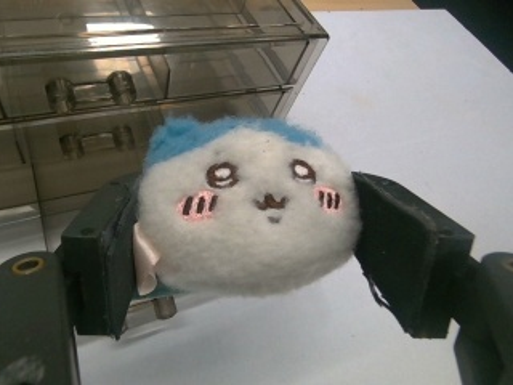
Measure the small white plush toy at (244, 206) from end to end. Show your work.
Actual size ~ 5.2 cm
Edge pixels: (140, 206), (356, 206)
Size in the image = 356 - 140 = 216 px
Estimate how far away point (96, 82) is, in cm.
14.7
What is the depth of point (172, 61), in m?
0.155
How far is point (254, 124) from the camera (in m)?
0.086
